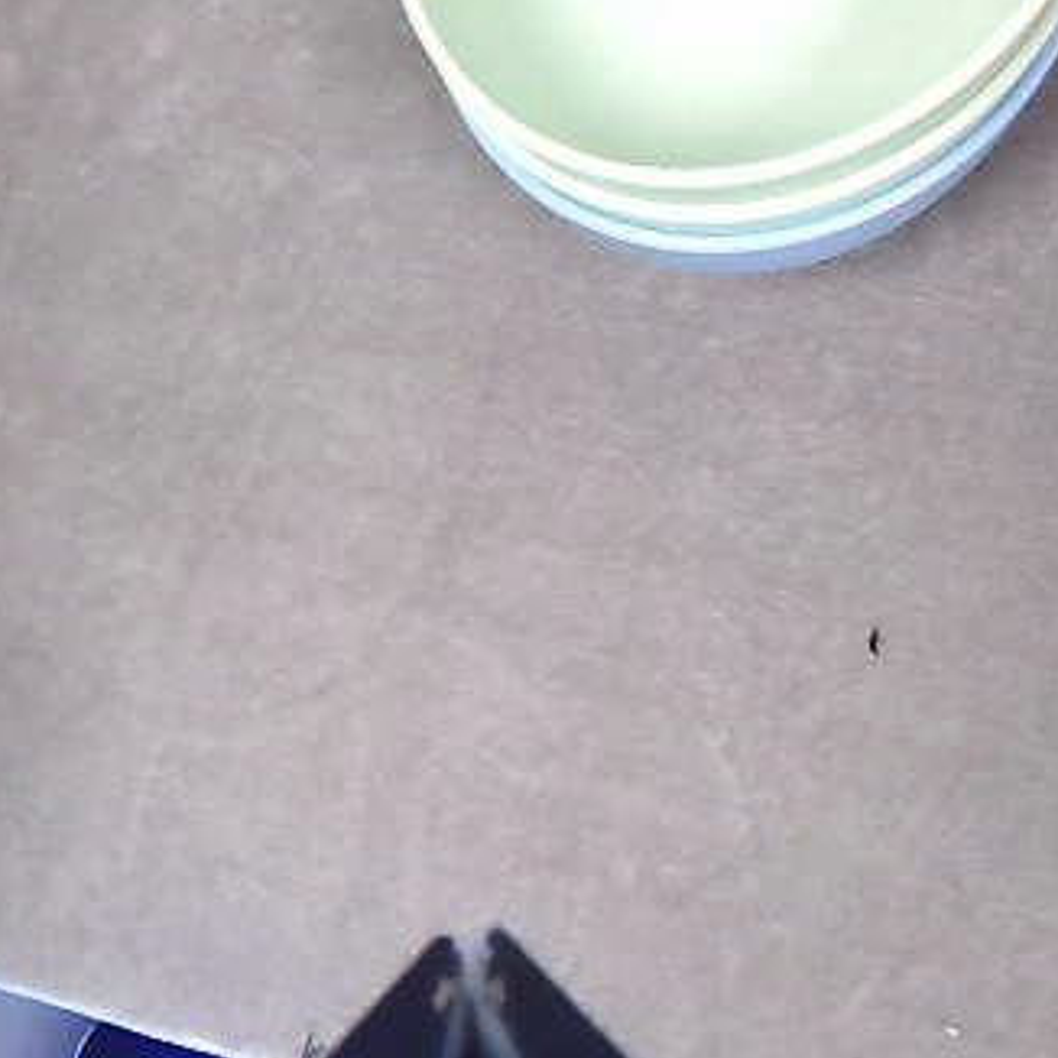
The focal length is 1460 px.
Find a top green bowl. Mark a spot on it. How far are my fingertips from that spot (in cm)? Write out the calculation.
Where the fingertips would meet: at (472, 971), depth ≈ 13.4 cm
Top green bowl: at (683, 53), depth ≈ 35.3 cm
Ahead = object depth − fingertip depth = 35.3 − 13.4 = 21.9 cm
Right of the fingertips ≈ 5.0 cm
Down from the fingertips ≈ -17.9 cm
Distance = √(ahead² + right² + down²) = √(21.9² + 5.0² + (-17.9)²) = 28.7 cm
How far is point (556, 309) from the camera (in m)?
0.365
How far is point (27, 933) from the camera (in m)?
0.378
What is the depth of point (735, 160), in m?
0.338
